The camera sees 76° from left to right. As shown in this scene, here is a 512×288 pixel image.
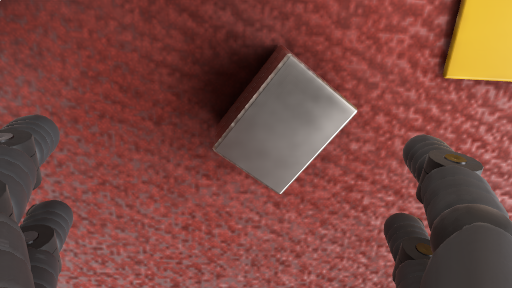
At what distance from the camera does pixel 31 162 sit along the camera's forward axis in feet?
0.312

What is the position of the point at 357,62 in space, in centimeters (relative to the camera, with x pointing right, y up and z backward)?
(5.7, 4.5, -18.4)

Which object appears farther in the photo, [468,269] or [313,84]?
[313,84]

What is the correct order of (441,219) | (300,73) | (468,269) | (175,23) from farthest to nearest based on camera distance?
1. (175,23)
2. (300,73)
3. (441,219)
4. (468,269)

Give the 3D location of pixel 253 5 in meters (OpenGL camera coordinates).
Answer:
(-0.001, 0.071, -0.170)

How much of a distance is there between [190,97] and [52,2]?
0.081 metres

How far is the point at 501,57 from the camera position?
176 mm

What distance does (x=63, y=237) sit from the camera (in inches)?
4.92

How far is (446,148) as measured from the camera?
0.117 m

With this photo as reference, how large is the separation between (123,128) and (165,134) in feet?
0.079

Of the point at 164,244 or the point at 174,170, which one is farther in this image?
the point at 164,244

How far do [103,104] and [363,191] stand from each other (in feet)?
0.553

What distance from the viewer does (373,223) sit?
227 millimetres

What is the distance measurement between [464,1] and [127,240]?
245 millimetres

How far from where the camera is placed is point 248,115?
15.6 cm

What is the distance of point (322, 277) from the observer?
245 mm

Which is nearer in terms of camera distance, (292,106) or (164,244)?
(292,106)

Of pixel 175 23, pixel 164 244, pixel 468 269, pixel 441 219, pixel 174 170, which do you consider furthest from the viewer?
pixel 164 244

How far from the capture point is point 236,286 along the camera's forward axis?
244 millimetres

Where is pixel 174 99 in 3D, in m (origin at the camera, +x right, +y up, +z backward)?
(-0.046, 0.025, -0.187)

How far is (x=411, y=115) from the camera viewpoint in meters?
0.197

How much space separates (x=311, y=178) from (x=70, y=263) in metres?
0.176

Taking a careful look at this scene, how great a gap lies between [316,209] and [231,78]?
104mm
